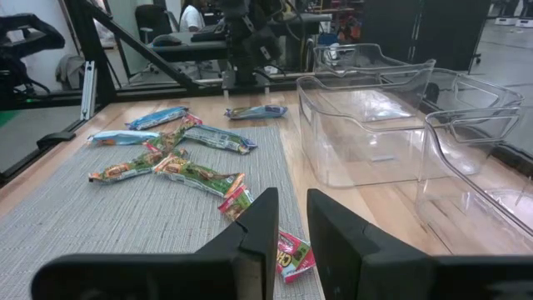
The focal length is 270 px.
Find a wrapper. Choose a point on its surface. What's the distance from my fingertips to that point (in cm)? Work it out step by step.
Where the fingertips would meet: at (293, 197), depth: about 10.9 cm
Wrapper: at (267, 112), depth: about 57.8 cm
Forward = object depth - fingertip depth = 57.8 - 10.9 = 46.9 cm
Right of the fingertips: about -0.9 cm
Down from the fingertips: about -10.2 cm
Total distance = sqrt(forward^2 + right^2 + down^2) = sqrt(46.9^2 + (-0.9)^2 + (-10.2)^2) = 48.0 cm
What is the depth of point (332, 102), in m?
0.592
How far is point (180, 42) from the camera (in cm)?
111.2
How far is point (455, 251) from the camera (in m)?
0.260
